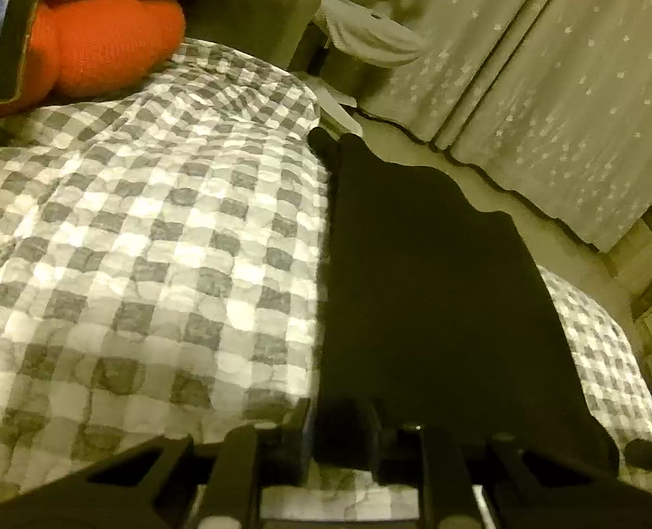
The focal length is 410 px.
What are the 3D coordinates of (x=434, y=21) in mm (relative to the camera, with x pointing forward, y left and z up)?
(1491, -442, 1051)

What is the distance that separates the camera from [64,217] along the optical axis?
200 mm

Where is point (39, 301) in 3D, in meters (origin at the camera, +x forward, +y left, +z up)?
(0.160, 0.136, -0.013)

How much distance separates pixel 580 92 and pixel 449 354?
188.4cm

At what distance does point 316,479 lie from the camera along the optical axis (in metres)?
0.160

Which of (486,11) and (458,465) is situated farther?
(486,11)

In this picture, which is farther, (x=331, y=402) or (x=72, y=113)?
(x=72, y=113)

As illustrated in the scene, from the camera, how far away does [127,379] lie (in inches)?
6.04

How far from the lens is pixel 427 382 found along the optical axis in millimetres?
214

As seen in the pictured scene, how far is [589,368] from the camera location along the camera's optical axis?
1.058ft

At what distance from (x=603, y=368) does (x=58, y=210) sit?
47.4 cm

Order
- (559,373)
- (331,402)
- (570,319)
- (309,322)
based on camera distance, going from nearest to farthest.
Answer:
1. (331,402)
2. (309,322)
3. (559,373)
4. (570,319)

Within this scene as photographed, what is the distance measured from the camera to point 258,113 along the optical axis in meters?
0.501

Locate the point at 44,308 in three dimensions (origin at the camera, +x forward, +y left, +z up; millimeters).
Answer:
(158, 131, -17)

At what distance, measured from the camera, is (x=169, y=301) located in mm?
189

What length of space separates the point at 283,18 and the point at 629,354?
0.615 m

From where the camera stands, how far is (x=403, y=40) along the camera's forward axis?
117.1cm

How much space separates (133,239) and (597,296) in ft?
6.520

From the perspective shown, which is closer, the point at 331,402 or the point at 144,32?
the point at 331,402

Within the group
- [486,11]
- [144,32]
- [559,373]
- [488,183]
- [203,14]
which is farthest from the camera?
[488,183]

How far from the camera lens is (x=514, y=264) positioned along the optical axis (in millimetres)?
350

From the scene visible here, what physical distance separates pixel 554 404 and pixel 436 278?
0.124 metres

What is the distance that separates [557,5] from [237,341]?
1.894 meters
